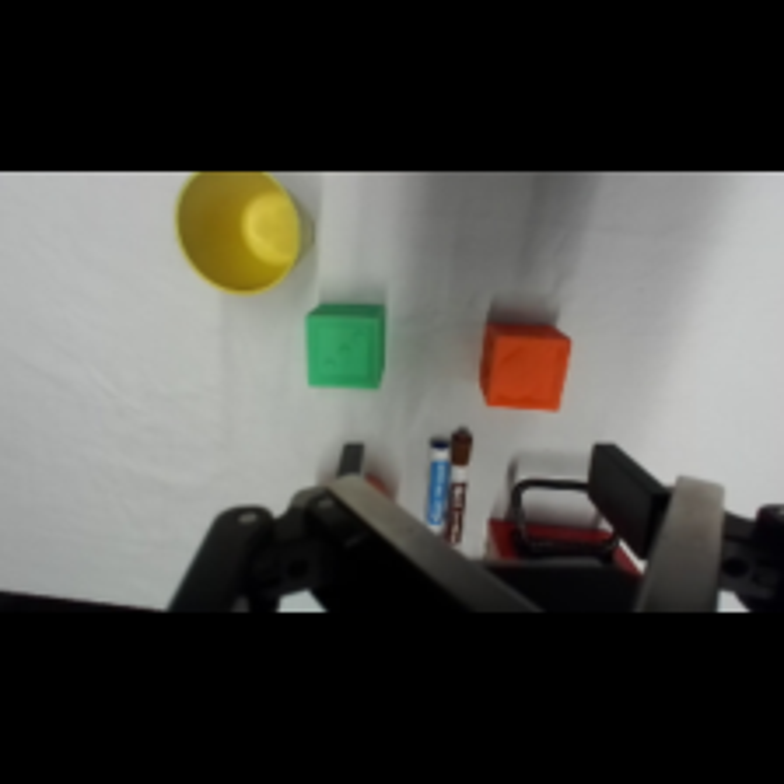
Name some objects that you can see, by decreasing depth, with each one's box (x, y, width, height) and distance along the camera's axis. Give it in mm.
- blue marker: [427, 441, 25, 95]; 384 mm
- brown marker: [444, 427, 28, 119]; 381 mm
- yellow cup: [178, 172, 134, 122]; 338 mm
- green cube: [308, 304, 77, 84]; 316 mm
- orange cube: [480, 326, 90, 84]; 314 mm

